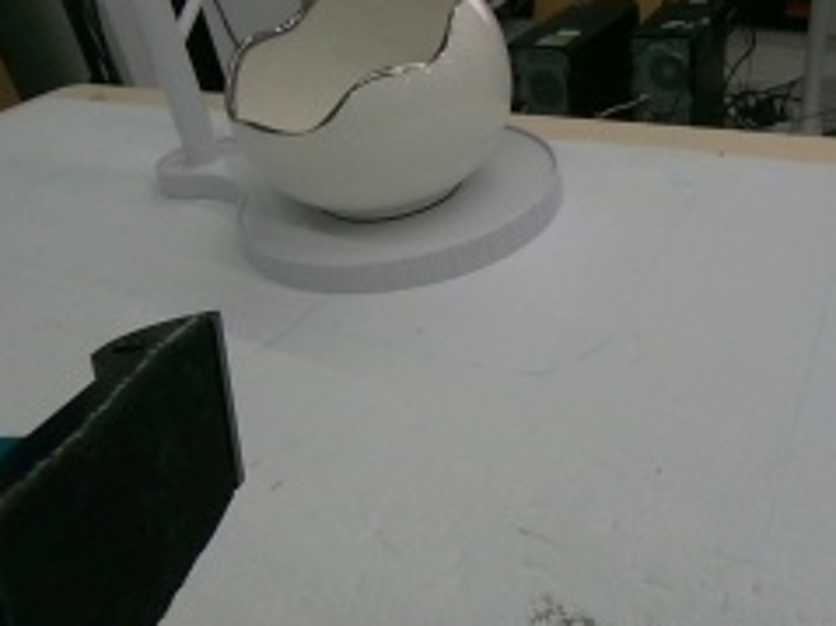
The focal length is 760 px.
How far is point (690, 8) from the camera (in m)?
1.86
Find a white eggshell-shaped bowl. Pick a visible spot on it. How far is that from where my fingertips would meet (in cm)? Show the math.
Where the fingertips would meet: at (573, 355), depth: about 11.2 cm
White eggshell-shaped bowl: at (369, 92), depth: about 30.1 cm
Forward = object depth - fingertip depth = 30.1 - 11.2 = 18.9 cm
Right of the fingertips: about -6.6 cm
Down from the fingertips: about -9.3 cm
Distance = sqrt(forward^2 + right^2 + down^2) = sqrt(18.9^2 + (-6.6)^2 + (-9.3)^2) = 22.1 cm
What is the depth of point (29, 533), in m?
0.05
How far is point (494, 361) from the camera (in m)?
0.29
